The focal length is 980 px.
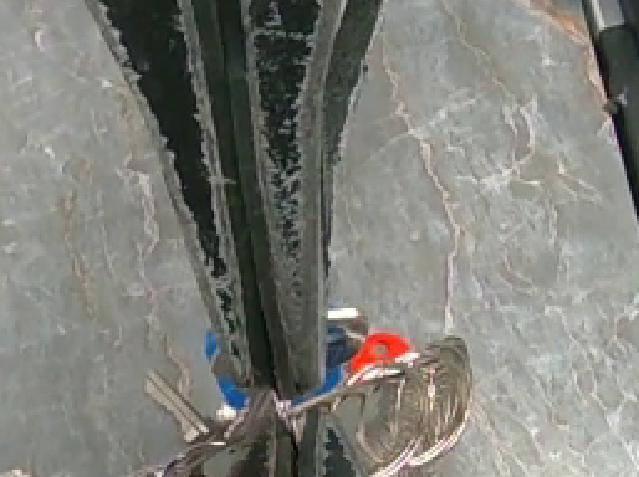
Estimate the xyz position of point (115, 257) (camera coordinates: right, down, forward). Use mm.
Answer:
(-76, 7, 365)

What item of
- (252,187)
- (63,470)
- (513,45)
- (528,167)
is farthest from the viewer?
(513,45)

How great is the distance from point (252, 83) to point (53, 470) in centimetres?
25.5

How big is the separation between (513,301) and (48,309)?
168 mm

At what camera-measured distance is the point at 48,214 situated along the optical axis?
378 mm

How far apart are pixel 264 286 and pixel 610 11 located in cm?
31.6

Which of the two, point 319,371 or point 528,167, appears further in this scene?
point 528,167

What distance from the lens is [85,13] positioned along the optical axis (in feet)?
1.405

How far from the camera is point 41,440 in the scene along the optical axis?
33.1 centimetres

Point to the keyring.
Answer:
[409, 416]

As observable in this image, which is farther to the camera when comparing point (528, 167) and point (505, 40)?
point (505, 40)

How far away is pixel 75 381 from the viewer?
341 mm

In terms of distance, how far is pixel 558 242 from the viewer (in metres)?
0.346

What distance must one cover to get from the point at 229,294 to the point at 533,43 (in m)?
0.302

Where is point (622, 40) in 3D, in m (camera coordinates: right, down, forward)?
(0.117, -0.076, 0.385)

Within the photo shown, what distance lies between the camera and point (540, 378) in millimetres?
321

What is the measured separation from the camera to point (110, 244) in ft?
1.206

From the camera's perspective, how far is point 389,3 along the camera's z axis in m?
0.410
